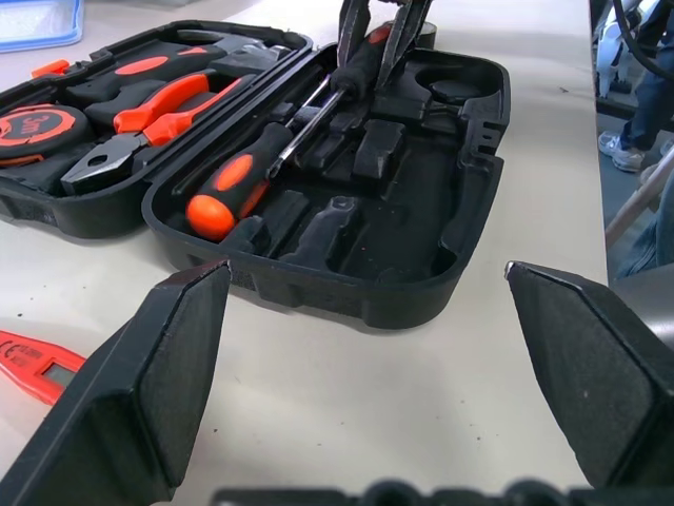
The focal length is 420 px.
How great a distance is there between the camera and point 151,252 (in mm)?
188

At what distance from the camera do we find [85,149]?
0.220m

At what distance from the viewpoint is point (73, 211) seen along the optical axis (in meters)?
0.178

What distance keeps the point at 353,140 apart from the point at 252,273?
115 mm

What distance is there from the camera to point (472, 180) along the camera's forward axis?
19.2cm

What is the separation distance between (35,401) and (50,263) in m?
0.071

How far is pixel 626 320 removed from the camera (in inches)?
2.70

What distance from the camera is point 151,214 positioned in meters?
0.168

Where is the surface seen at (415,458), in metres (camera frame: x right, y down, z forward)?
(0.023, 0.061, 0.122)

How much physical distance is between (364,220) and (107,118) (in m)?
0.164

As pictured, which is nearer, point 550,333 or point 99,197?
point 550,333

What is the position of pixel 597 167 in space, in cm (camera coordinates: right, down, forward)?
(15.0, -5.0, 23.5)

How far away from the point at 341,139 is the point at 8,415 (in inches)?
7.26

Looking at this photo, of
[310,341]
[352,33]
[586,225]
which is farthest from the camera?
[352,33]

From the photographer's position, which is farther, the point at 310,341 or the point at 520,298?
the point at 310,341

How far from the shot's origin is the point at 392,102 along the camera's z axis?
253mm

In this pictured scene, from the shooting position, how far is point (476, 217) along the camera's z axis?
16.8cm
